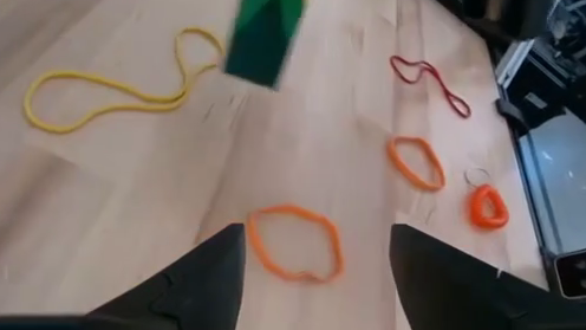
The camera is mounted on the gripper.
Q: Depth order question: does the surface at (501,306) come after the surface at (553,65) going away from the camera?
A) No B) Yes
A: A
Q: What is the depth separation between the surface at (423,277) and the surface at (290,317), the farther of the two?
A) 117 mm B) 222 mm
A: A
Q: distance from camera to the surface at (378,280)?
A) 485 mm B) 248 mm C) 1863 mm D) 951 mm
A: B
